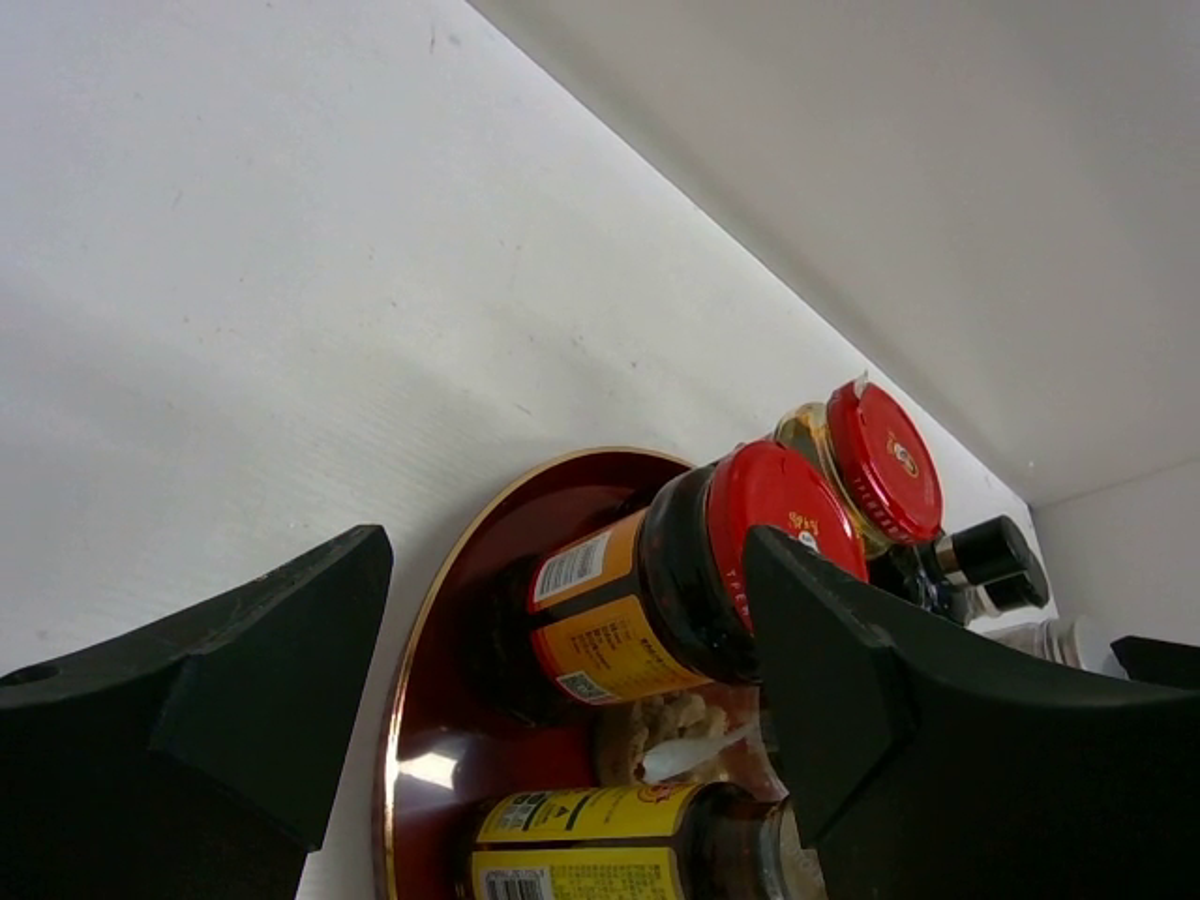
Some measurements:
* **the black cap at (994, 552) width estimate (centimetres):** 2.9
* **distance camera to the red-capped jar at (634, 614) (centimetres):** 20.9
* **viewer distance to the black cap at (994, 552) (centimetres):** 30.1
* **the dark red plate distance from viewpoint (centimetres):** 25.1
